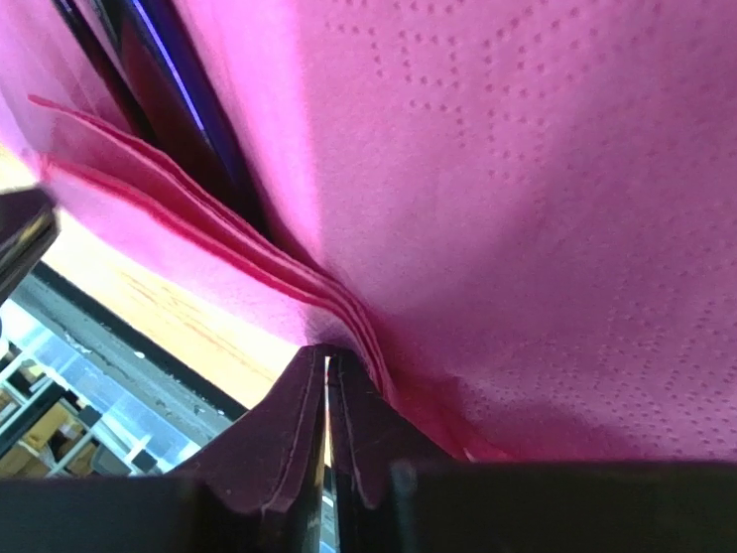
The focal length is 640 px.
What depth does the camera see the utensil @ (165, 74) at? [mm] ~105 mm
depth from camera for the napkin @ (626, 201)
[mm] ~71 mm
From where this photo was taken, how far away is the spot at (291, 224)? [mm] ~120 mm
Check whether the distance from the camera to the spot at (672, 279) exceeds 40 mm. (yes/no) Yes
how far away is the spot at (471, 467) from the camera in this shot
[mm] ~34 mm
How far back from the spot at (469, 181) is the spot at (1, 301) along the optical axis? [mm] ~94 mm
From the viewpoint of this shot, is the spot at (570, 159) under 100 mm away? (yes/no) Yes
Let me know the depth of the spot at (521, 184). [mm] ~77 mm
